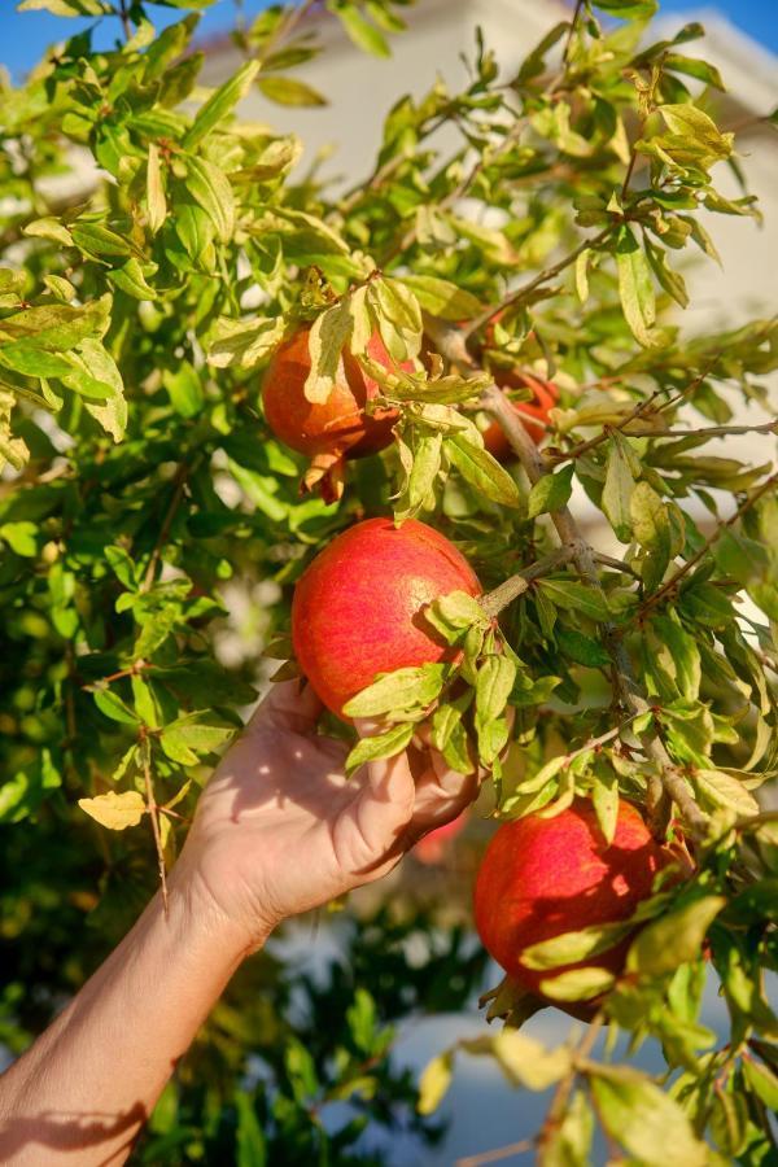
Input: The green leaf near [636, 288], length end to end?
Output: 6.1 cm
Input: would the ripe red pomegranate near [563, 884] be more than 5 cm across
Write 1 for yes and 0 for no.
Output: 1
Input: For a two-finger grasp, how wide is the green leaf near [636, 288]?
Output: 1.7 cm
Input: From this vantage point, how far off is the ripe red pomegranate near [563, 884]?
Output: 74.7 cm
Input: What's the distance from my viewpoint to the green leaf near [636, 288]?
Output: 82.6 cm
